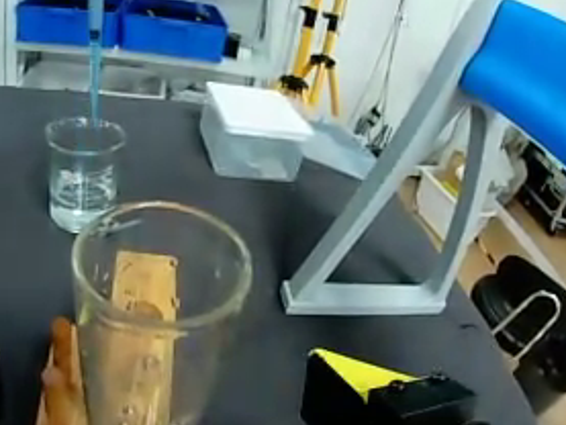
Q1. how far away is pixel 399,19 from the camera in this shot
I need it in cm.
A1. 229.2

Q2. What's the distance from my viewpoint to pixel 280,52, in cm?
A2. 173.8

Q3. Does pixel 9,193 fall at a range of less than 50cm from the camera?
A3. Yes.

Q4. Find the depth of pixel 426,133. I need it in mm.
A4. 267

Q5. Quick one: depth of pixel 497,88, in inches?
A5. 8.7

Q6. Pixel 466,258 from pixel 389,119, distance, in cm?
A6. 105.2

